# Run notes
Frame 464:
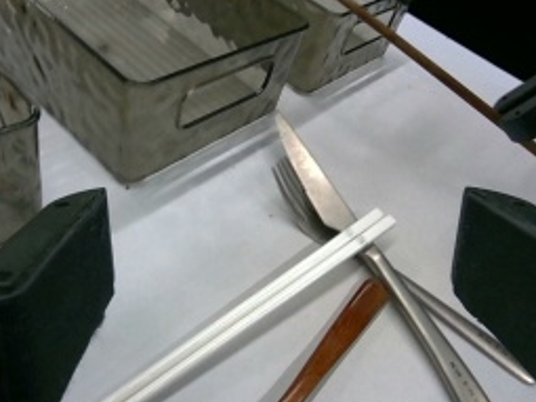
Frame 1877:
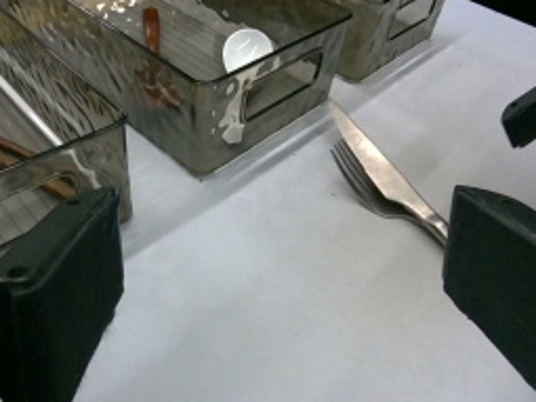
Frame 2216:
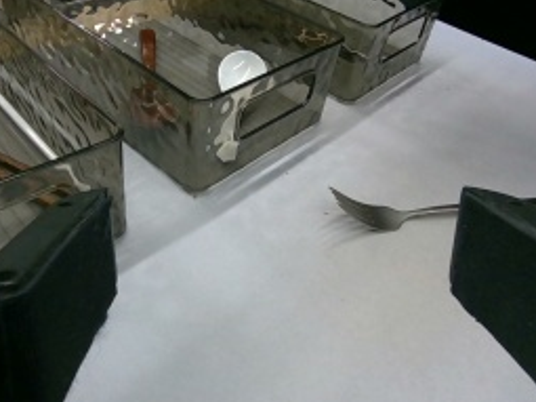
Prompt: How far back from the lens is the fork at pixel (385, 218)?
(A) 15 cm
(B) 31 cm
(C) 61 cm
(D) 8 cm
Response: (B) 31 cm

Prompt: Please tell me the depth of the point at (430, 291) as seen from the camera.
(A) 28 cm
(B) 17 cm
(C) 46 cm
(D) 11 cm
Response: (A) 28 cm

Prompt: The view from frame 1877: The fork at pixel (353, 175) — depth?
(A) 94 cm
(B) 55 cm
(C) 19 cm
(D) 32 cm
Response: (D) 32 cm

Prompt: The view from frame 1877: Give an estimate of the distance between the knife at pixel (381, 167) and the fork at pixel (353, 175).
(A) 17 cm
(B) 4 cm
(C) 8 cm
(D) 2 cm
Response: (D) 2 cm

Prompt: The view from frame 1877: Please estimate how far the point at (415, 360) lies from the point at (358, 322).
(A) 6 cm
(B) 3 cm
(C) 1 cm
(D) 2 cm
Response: (B) 3 cm

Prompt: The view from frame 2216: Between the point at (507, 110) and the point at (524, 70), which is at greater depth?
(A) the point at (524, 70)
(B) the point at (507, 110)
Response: (A) the point at (524, 70)

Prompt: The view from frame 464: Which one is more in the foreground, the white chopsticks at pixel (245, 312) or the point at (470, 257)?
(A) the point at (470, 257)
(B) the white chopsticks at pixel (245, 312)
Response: (A) the point at (470, 257)

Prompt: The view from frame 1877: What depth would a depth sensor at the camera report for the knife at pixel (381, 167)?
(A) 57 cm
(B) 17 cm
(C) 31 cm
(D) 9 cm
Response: (C) 31 cm

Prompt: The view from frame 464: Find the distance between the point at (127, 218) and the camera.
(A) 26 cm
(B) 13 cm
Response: (A) 26 cm

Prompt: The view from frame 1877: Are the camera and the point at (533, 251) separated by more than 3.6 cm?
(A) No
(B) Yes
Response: (B) Yes

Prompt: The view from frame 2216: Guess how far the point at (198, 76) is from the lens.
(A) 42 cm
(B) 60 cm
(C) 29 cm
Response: (A) 42 cm

